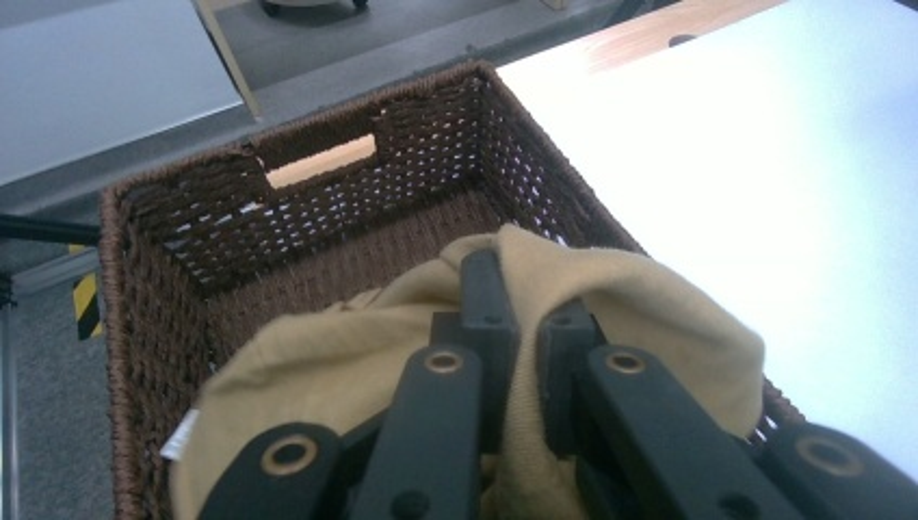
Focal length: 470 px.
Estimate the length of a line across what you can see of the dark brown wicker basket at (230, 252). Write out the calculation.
True size ≈ 26.5 cm
Edges: (109, 369), (538, 126)
Size in the image = √((538 - 109)² + (369 - 126)²) = 493 px
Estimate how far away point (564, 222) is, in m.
0.305
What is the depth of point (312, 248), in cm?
39.0
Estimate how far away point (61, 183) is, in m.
1.252
